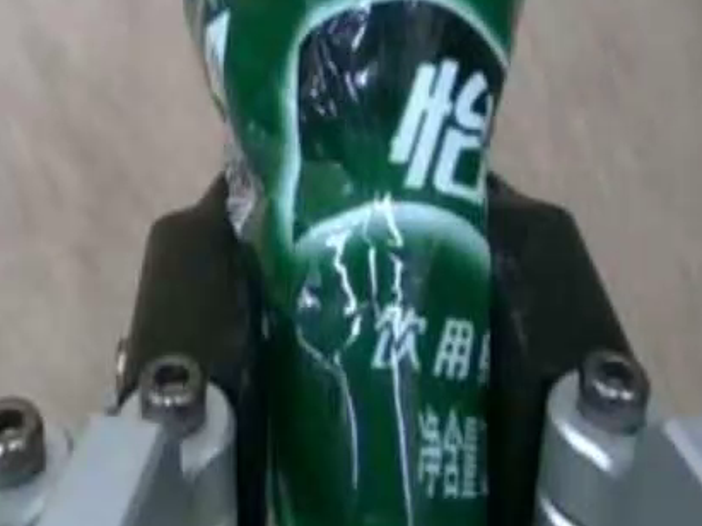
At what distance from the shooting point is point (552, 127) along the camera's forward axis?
23.2cm

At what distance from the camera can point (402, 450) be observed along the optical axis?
0.099m

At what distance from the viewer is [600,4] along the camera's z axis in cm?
24.6

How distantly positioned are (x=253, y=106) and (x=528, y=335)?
3.9 cm

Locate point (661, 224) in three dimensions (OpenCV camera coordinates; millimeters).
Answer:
(80, -8, 224)

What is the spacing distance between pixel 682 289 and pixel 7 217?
0.573 feet

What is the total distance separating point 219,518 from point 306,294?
2.2cm

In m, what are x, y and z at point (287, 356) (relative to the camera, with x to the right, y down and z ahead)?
(-0.008, 0.008, 0.100)

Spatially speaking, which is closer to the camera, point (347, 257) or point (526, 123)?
point (347, 257)

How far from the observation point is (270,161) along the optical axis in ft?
0.339

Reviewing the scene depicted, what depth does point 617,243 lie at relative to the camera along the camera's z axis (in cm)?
22.2

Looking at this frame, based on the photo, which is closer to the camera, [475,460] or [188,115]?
[475,460]

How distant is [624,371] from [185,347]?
4.8 cm

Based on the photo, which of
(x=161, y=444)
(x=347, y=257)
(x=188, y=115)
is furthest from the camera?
(x=188, y=115)

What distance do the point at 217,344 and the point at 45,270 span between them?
13.3cm

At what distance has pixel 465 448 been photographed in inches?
4.00

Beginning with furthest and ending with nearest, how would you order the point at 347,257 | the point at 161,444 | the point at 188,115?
the point at 188,115, the point at 347,257, the point at 161,444

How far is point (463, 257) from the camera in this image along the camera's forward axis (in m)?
0.101

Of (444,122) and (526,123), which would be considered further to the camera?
(526,123)

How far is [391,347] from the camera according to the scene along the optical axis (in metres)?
0.098

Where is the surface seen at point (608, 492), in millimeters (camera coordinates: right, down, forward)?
(26, 17, 88)

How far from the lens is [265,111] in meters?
0.104

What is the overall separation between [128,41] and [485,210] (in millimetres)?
149
